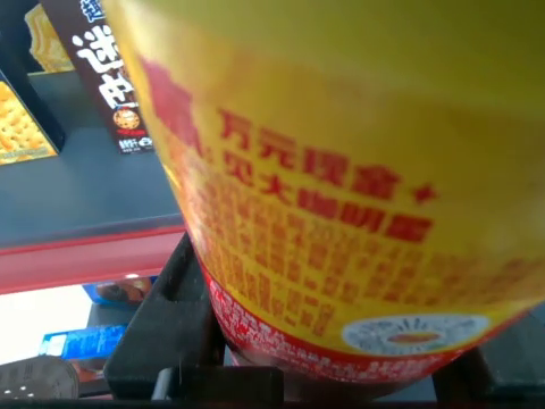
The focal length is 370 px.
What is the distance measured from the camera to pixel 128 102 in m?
0.309

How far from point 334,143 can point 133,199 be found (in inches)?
12.19

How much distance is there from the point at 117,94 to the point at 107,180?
0.076 metres

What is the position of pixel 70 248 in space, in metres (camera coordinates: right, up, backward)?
(-0.155, -0.034, -0.296)

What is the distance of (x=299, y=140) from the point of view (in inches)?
1.36

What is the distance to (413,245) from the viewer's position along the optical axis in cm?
3.9

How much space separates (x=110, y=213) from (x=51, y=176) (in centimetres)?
8.0

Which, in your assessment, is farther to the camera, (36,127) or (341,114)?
(36,127)

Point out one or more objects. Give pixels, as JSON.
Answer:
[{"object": "yellow-and-red round container", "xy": [380, 170]}]

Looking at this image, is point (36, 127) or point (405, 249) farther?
point (36, 127)

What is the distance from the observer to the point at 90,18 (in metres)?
0.257

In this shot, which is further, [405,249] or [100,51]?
[100,51]

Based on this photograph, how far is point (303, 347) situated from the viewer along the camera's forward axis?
61mm

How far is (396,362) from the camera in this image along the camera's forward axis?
6.1cm

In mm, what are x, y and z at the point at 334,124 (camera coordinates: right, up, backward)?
(5, 7, -33)

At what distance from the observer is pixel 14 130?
33.2 cm

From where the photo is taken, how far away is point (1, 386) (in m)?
0.280
